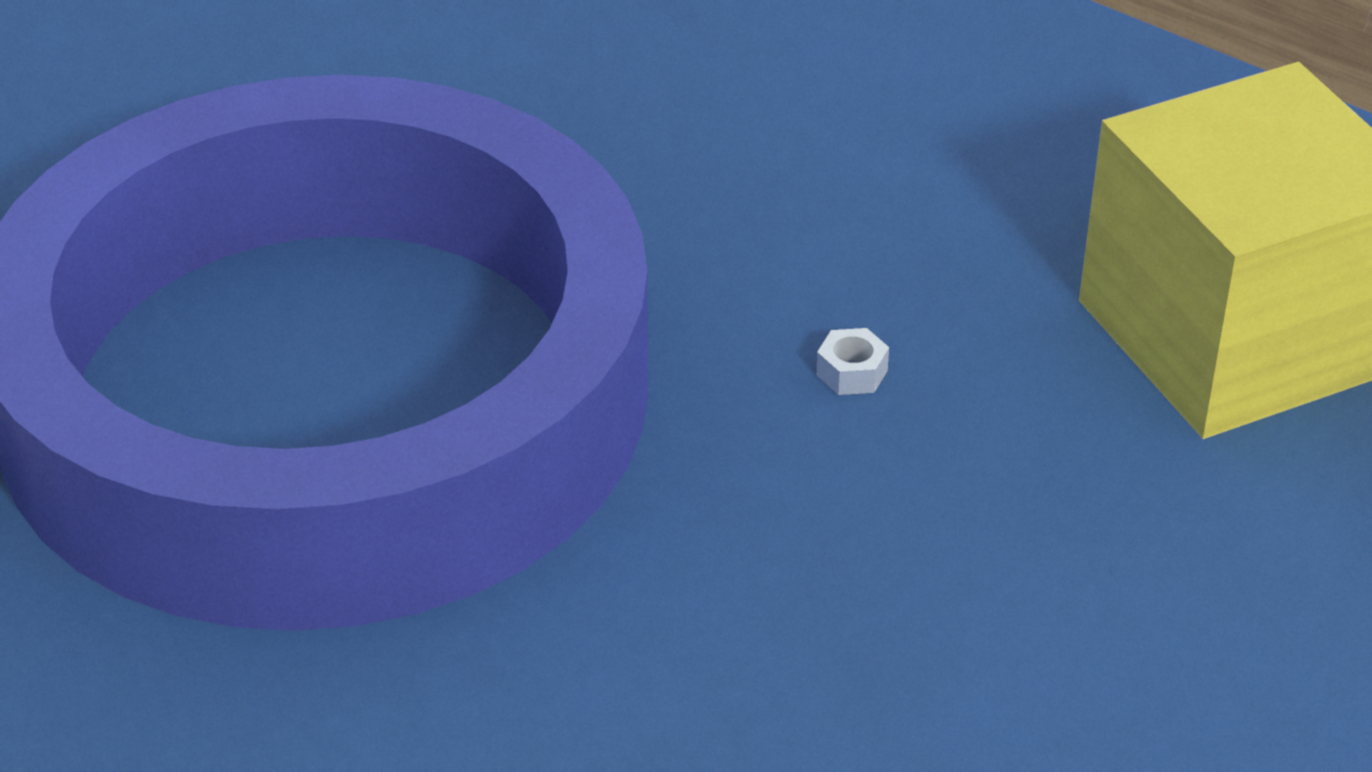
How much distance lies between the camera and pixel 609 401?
39.0cm

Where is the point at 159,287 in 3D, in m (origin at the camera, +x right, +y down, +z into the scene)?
(-0.084, -0.016, 0.437)

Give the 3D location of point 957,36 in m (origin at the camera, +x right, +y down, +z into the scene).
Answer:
(0.049, -0.063, 0.489)

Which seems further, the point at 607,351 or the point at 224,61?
the point at 224,61

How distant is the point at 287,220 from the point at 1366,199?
0.170 m

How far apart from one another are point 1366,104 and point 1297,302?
0.544 m

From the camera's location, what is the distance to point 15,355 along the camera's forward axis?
1.276ft

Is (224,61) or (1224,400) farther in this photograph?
(224,61)

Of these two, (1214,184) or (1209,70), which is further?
(1209,70)

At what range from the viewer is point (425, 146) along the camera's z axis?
431 millimetres

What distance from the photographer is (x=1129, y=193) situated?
41.0 cm

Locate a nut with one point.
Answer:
(853, 351)

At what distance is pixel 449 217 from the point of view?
1.439 feet

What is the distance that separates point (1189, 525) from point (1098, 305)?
0.047 metres

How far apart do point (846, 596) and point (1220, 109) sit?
0.096 metres

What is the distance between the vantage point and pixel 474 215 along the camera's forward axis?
0.435 metres

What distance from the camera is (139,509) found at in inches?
14.63

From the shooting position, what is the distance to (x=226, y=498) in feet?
1.205
